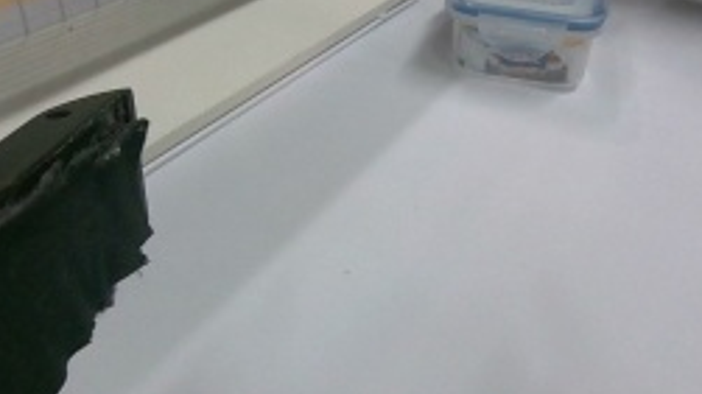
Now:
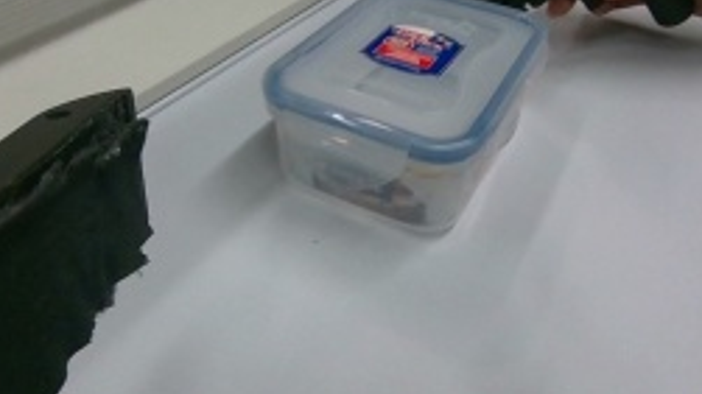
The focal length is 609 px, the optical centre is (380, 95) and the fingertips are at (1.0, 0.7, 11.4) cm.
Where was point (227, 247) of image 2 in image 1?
[260, 278]
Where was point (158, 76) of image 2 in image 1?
[181, 119]
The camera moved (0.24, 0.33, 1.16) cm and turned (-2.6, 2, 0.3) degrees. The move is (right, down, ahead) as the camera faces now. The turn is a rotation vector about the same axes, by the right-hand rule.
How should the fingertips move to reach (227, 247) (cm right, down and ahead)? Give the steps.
Same point in image 1: (260, 278)
Lens distortion: small
Corrected for the turn = (260, 278) rotated by (2.6, -2, -0.3) degrees = (240, 250)
Parallax in x = 240 − 227 = 13 px
Pixels from centre = 240 − 380 = -140 px
Depth = (focal length × move right − pixels from centre × move ahead) / parallax = (609 × 0.24 − (-140) × 1.16) / 13 = (146.16 − (-162.4)) / 13 = 308.56 / 13 = 23.7 cm
Right of the camera = (x − centre x) × depth / focal length = (227 − 380) × 23.7 / 609 = -6.0 cm
Down from the camera = (y − centre y) × depth / focal length = (247 − 95) × 23.7 / 609 = 5.9 cm
Offset = (right, down, depth) − fingertips = (-6.0, 5.9, 23.7) − (1.0, 0.7, 11.4) = (-7.0, 5.2, 12.3) cm
Between the fingers? no
